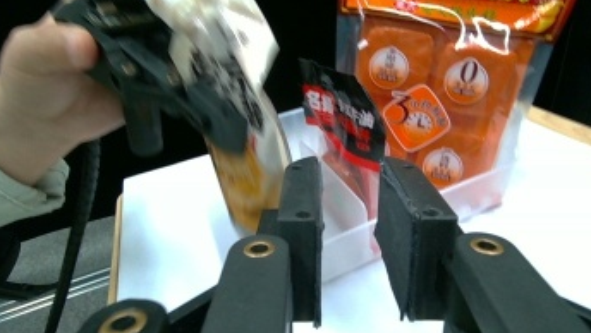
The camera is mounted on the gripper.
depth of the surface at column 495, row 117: 312 mm
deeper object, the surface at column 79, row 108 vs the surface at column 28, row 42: the surface at column 79, row 108
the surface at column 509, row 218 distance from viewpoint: 326 mm
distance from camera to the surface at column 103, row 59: 199 mm
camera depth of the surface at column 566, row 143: 414 mm
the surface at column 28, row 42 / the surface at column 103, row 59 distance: 45 mm
